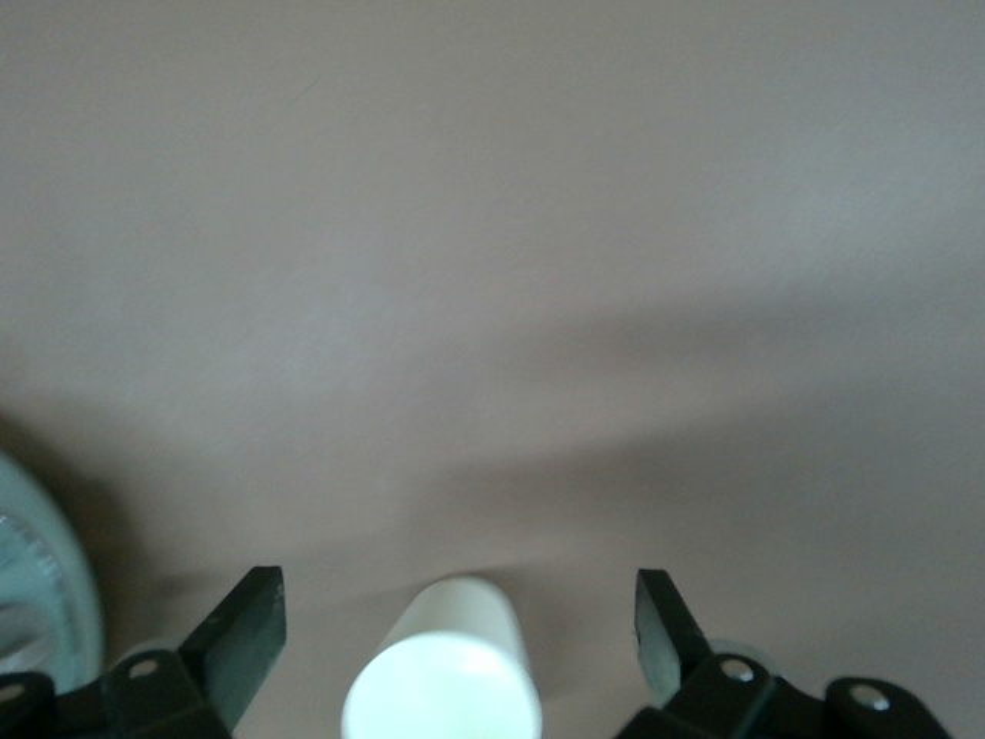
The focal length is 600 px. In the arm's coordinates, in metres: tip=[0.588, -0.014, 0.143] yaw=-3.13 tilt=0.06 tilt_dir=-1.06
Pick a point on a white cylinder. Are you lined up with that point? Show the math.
White cylinder: pixel (442, 670)
Where the gripper would land: (486, 485)
Offset right in the picture: about -0.015 m
Offset up in the picture: about -0.055 m
Picture right, in the arm's axes = (cos(yaw), sin(yaw)) = (cos(-3.13), sin(-3.13)) = (-1.000, -0.012)
Picture up, in the arm's axes = (-sin(yaw), cos(yaw)) = (0.012, -1.000)
Move = offset right * picture right + offset up * picture up = -0.015 * (-1.000, -0.012) + (-0.055) * (0.012, -1.000) = (0.014, 0.055) m
New position = tip + move = (0.588, -0.014) + (0.014, 0.055) = (0.602, 0.041) m
Distance to move = sqrt(0.014^2 + 0.055^2) = 0.057 m
Lined up (within 0.02 m)? 0.057 >= 0.02, so no
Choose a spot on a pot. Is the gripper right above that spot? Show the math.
Pot: pixel (39, 571)
Where the gripper would land: (486, 485)
Offset right in the picture: about -0.199 m
Offset up in the picture: about -0.026 m
Picture right, in the arm's axes = (cos(yaw), sin(yaw)) = (cos(-3.13), sin(-3.13)) = (-1.000, -0.012)
Picture up, in the arm's axes = (-sin(yaw), cos(yaw)) = (0.012, -1.000)
Move = offset right * picture right + offset up * picture up = -0.199 * (-1.000, -0.012) + (-0.026) * (0.012, -1.000) = (0.199, 0.028) m
New position = tip + move = (0.588, -0.014) + (0.199, 0.028) = (0.787, 0.014) m
Distance to move = sqrt(0.199^2 + 0.028^2) = 0.201 m
Lined up (within 0.02 m)? 0.201 >= 0.02, so no
